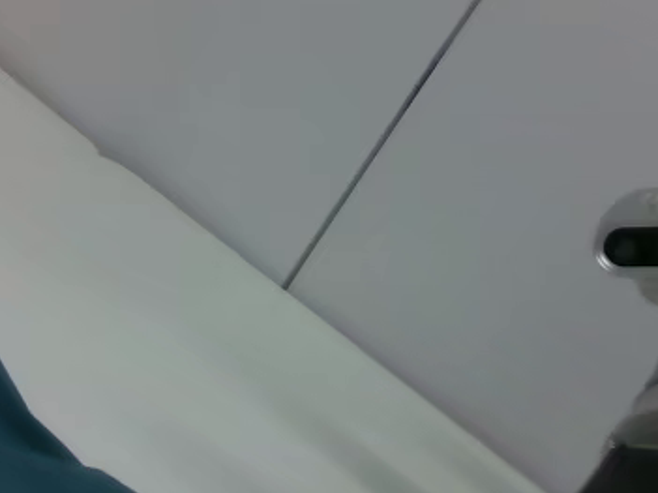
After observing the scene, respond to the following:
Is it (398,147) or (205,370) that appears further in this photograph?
(398,147)

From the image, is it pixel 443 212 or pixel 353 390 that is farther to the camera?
pixel 443 212

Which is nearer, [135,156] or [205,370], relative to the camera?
[205,370]

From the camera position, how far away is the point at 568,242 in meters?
0.874

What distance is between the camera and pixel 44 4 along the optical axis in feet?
3.267

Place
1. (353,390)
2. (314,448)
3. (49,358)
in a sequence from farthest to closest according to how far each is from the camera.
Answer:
(353,390)
(314,448)
(49,358)

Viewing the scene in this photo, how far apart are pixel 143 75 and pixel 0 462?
0.593 meters

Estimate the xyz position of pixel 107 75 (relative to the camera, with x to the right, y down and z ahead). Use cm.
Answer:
(-19.0, -14.7, 97.9)

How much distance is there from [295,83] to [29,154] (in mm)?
232

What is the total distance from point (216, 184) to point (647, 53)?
34.5cm

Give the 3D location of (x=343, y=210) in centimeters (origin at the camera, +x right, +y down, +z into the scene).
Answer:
(1.2, -2.8, 92.0)

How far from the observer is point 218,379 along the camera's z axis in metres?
0.645

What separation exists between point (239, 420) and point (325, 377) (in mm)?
169

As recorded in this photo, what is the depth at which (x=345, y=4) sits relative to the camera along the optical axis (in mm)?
915

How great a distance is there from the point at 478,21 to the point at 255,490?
0.470 m

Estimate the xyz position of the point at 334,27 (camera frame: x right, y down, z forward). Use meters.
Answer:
(0.004, -0.173, 0.918)

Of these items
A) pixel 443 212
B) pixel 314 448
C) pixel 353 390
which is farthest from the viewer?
pixel 443 212

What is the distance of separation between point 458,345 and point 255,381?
26.2 cm

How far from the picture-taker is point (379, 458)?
0.693 m

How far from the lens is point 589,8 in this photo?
86.5 centimetres

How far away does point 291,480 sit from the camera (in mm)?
582

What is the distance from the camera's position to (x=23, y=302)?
0.569 metres

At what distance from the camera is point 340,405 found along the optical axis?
735mm
